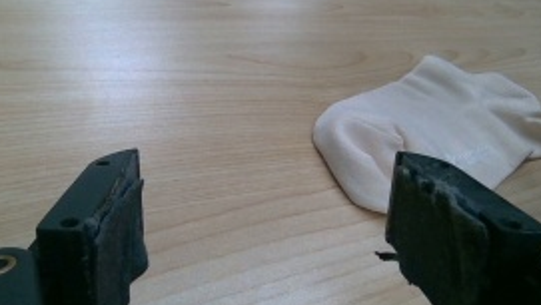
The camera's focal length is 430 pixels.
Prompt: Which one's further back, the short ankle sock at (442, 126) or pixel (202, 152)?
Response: short ankle sock at (442, 126)

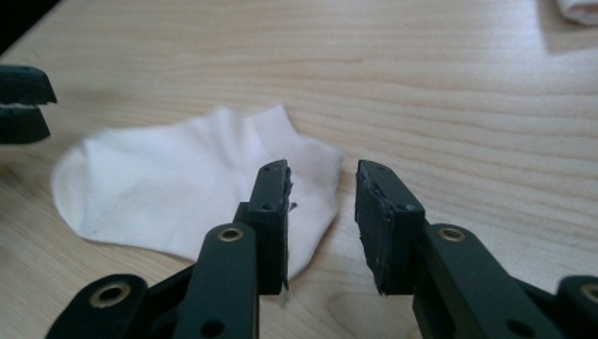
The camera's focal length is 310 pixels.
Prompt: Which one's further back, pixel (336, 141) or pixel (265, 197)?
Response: pixel (336, 141)

